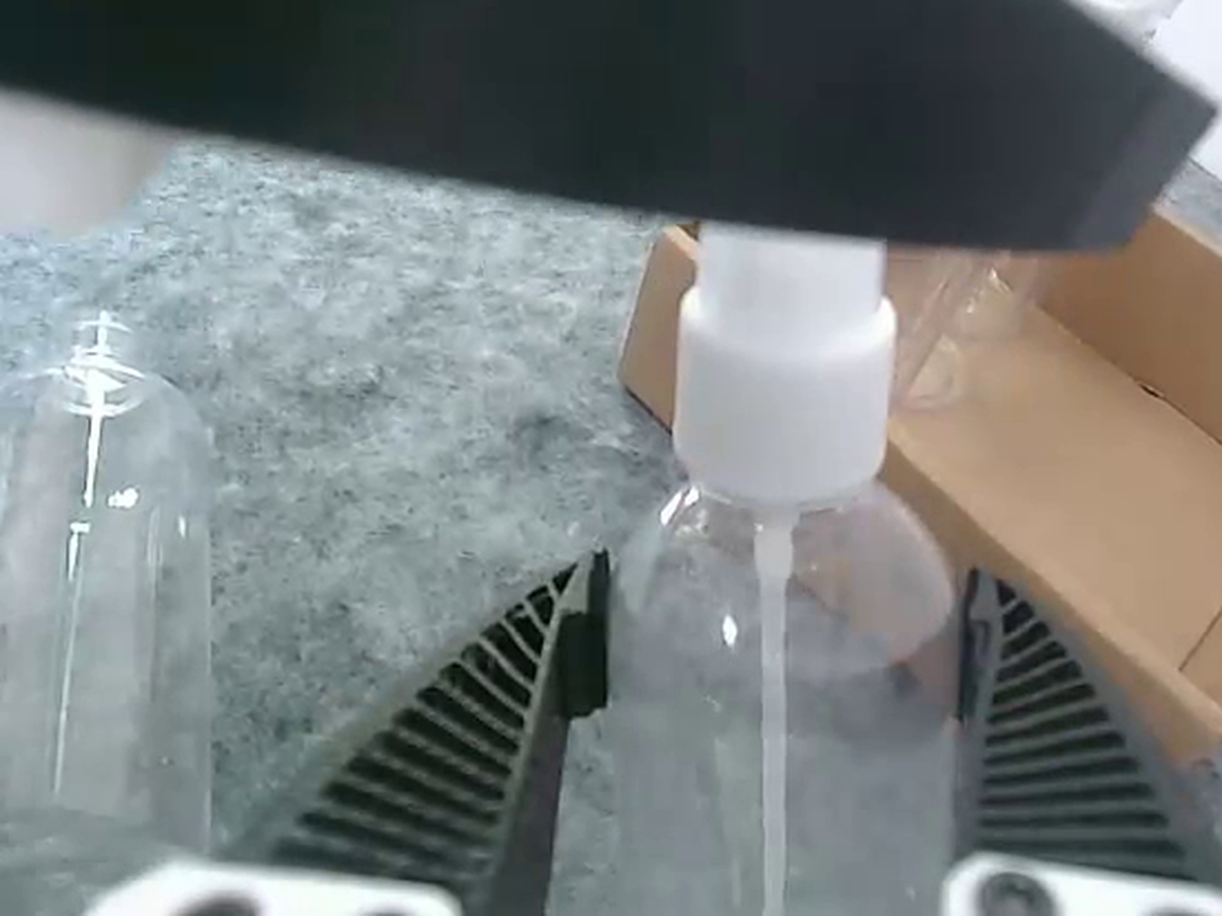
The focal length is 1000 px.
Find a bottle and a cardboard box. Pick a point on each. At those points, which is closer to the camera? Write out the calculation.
Bottle: pixel (781, 721), depth ≈ 11.0 cm
Cardboard box: pixel (1169, 460), depth ≈ 31.2 cm
Compare the depths: 11.0 < 31.2
Answer: bottle
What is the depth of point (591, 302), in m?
0.292
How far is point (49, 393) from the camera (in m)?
0.226
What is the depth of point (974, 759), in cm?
9.6
